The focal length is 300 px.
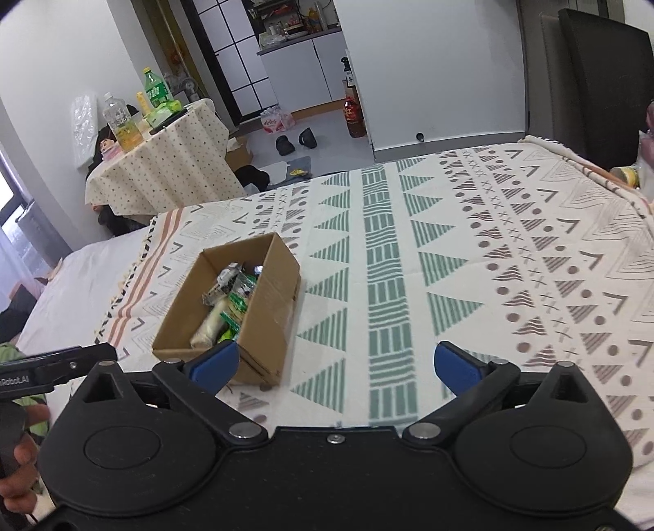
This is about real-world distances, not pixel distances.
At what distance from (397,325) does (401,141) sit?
1.474 m

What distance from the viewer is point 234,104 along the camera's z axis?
302.3 cm

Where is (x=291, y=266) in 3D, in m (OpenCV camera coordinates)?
(-0.065, -0.003, 0.447)

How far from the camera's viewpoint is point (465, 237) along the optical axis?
18.18 inches

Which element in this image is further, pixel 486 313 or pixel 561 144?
pixel 561 144

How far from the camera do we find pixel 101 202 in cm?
86.3

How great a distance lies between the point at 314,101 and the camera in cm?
254.5

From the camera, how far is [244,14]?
2.215 m

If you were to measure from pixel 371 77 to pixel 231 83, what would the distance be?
228.4 cm

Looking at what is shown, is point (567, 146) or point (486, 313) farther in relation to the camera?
point (567, 146)

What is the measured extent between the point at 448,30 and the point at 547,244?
52.88 inches

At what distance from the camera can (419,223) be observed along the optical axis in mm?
520

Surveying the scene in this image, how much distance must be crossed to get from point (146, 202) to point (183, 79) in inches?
103.36

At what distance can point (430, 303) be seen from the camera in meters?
0.398

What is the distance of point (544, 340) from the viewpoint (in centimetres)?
30.1

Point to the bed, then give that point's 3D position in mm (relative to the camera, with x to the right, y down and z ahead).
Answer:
(77, 277), at (-970, 35, 842)

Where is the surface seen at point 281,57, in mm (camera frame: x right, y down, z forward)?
(-480, -1877, 2216)
